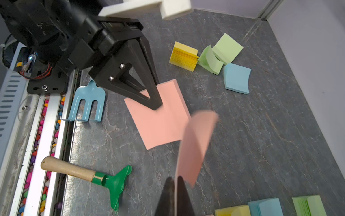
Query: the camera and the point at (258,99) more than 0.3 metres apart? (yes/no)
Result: Yes
